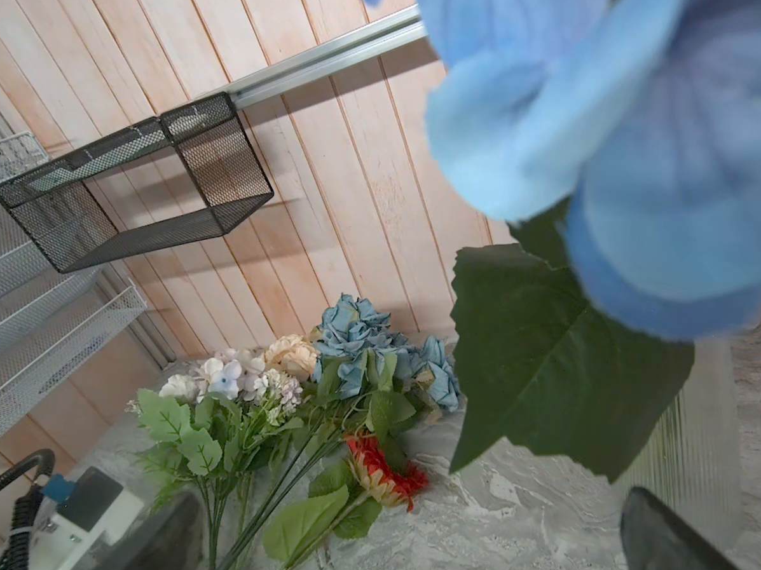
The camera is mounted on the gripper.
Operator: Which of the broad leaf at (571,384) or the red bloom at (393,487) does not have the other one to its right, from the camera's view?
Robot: the broad leaf
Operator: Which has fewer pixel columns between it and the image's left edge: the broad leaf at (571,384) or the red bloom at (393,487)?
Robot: the red bloom
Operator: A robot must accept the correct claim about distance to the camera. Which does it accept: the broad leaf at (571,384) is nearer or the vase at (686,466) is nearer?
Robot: the broad leaf is nearer
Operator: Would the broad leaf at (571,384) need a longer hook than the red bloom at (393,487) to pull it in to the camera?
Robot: no
